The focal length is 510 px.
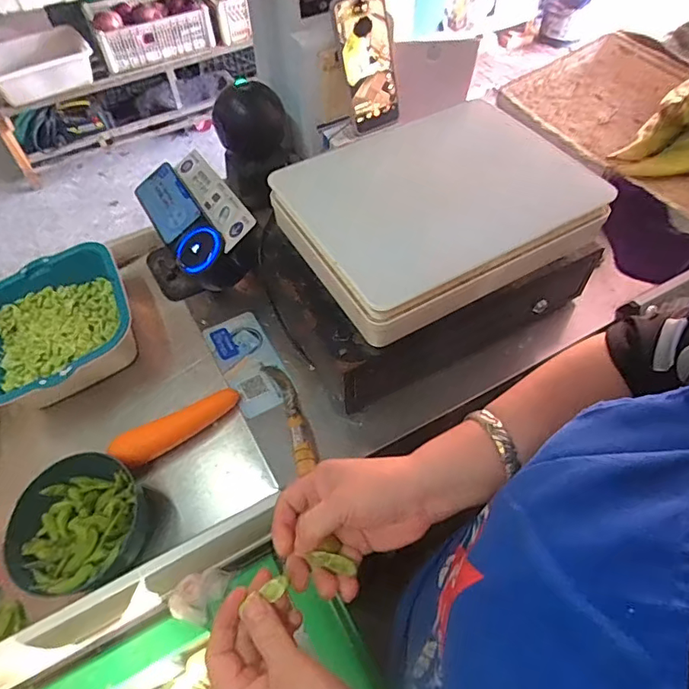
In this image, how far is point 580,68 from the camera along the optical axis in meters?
1.057

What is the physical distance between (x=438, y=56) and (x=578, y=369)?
1.805 feet

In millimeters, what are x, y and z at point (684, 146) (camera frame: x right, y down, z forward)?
(561, -327, 848)

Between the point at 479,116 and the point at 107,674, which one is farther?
the point at 479,116

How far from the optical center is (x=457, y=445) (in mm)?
377

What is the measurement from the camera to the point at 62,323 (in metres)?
0.742

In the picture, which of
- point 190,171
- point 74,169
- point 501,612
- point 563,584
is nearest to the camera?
point 563,584

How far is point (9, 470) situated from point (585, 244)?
837 millimetres

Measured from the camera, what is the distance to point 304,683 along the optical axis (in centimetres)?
30.6

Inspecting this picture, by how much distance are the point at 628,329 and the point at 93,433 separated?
69.9cm

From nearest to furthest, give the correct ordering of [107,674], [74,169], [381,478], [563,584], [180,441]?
[563,584] → [381,478] → [107,674] → [180,441] → [74,169]

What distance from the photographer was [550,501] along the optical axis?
0.272 meters

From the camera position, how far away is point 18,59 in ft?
7.178

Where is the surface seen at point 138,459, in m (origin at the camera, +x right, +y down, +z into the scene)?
(-0.264, 0.147, 0.655)

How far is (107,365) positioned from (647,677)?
2.426ft

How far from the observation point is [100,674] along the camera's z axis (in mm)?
536

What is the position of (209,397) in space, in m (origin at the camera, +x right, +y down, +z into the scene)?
(-0.179, 0.071, 0.677)

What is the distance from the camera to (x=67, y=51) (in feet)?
7.369

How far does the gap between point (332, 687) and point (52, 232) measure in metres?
2.440

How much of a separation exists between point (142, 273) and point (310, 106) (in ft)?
1.248

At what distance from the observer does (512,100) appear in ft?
3.344

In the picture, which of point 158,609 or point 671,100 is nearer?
point 158,609

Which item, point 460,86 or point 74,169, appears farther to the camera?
point 74,169
